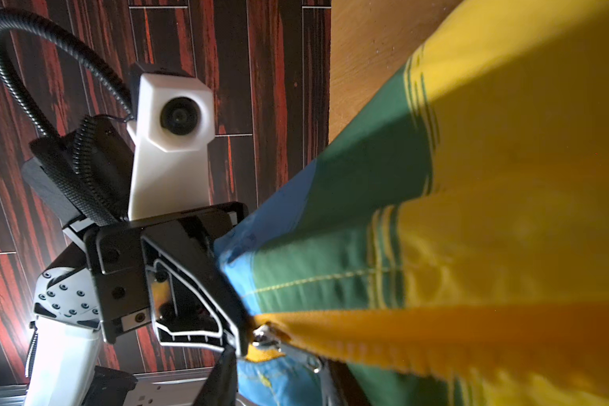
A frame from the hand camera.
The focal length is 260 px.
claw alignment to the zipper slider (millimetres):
2 left, 4 up
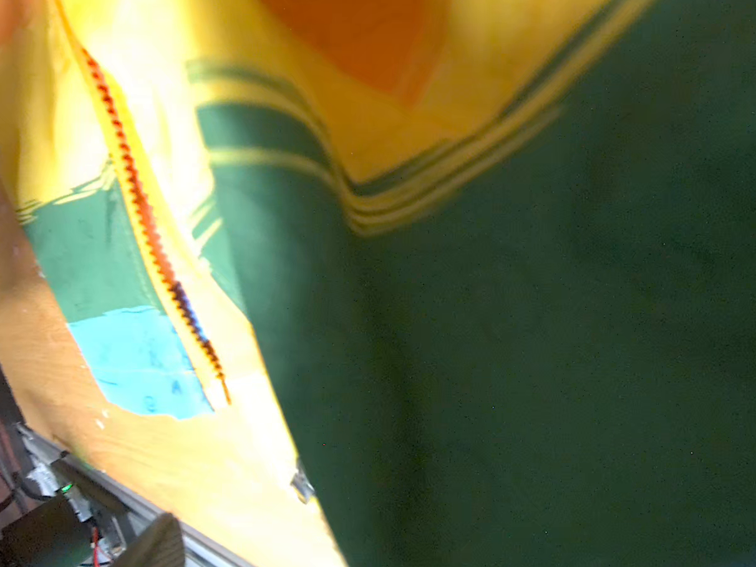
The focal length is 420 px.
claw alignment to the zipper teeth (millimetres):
67 left, 48 up
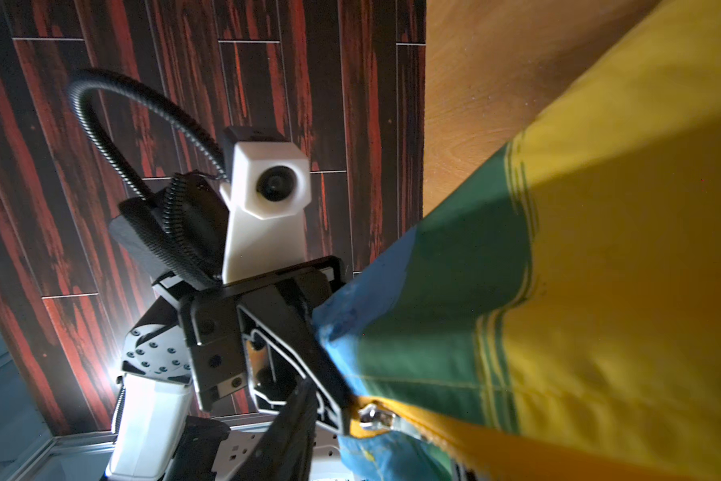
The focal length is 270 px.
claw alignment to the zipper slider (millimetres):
2 right, 11 down
